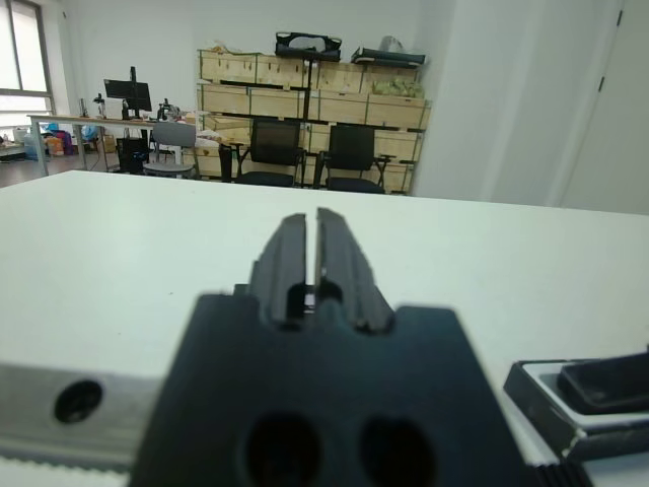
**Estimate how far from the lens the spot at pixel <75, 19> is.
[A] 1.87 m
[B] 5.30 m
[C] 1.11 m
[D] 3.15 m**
[D]

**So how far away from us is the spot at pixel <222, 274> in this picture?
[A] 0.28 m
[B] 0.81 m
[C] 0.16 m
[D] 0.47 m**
[A]

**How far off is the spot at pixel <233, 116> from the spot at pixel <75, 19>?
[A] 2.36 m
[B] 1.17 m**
[A]

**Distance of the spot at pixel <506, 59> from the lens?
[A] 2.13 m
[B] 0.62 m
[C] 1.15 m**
[A]

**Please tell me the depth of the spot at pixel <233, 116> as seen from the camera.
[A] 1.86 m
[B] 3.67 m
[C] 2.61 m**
[C]

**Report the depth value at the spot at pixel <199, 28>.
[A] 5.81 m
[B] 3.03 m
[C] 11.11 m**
[B]

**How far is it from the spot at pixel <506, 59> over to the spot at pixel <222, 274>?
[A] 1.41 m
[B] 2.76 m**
[B]

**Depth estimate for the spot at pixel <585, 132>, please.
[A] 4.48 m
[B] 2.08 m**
[B]

